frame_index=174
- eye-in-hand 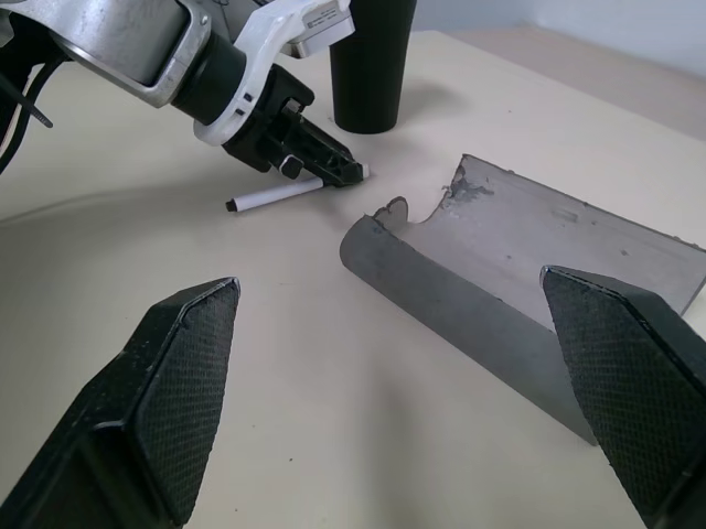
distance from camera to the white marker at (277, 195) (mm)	303
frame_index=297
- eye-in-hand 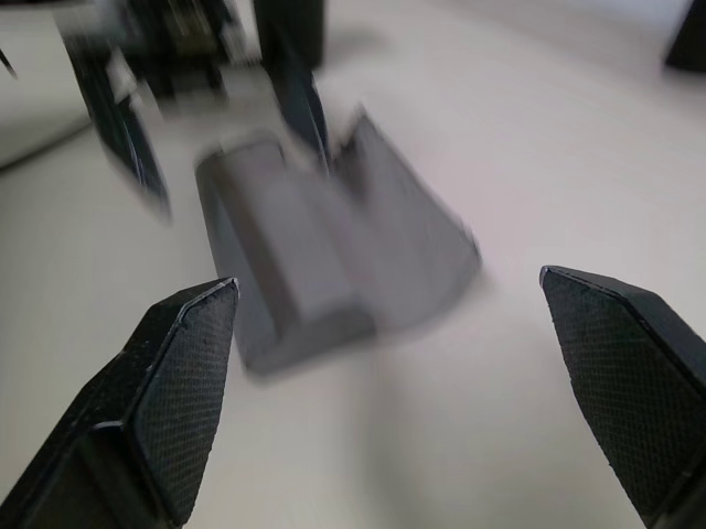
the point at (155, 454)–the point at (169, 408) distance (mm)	6
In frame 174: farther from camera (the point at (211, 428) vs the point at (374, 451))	point at (374, 451)
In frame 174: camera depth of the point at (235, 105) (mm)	236
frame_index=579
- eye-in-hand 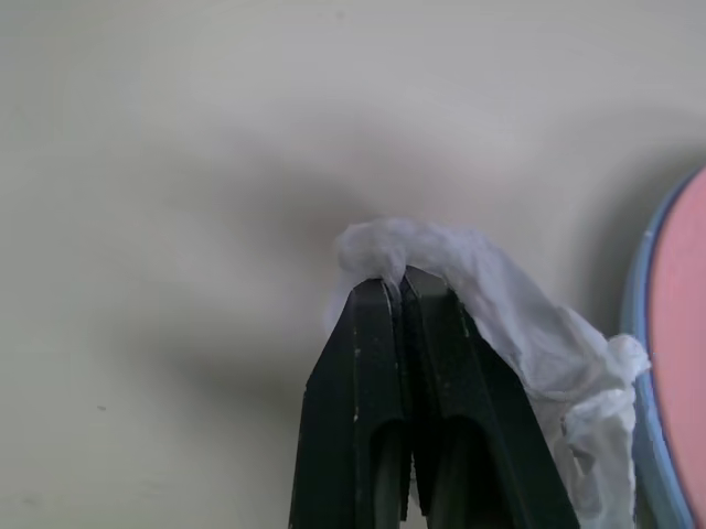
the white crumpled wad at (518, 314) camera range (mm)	77
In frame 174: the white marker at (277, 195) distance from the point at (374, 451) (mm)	189
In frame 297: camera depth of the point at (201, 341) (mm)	77
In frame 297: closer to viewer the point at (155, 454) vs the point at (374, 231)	point at (155, 454)
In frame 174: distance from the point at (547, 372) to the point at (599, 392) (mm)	108
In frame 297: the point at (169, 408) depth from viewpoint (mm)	64
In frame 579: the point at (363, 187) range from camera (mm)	146
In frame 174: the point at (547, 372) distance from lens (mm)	179
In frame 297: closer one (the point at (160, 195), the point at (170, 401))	point at (170, 401)
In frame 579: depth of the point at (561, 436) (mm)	72
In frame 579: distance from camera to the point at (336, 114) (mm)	159
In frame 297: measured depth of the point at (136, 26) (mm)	192
